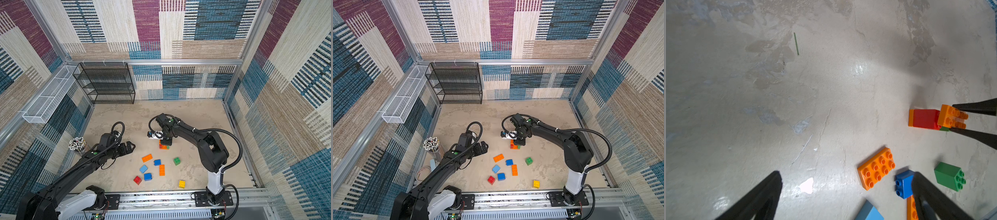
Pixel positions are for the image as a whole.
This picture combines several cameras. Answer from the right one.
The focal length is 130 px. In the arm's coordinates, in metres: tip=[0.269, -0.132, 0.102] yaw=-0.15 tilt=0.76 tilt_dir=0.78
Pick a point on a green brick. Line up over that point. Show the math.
Green brick: at (944, 128)
Spot straight below the gripper: (814, 153)
Offset right in the image ≈ 0.208 m
Offset up in the image ≈ 0.024 m
Image right, in the arm's axes = (cos(yaw), sin(yaw)) = (cos(-0.15), sin(-0.15)) = (0.989, -0.149)
Image up, in the arm's axes = (-sin(yaw), cos(yaw)) = (0.149, 0.989)
Move = offset right · image right + offset up · image up = 0.208 · (0.989, -0.149) + 0.024 · (0.149, 0.989) = (0.209, -0.007) m
Target = tip + move = (0.269, -0.132) + (0.209, -0.007) = (0.478, -0.139) m
Length of the move = √(0.209² + (-0.007)²) = 0.209 m
Lined up before the move (within 0.02 m)? 0.209 ≥ 0.02, so no
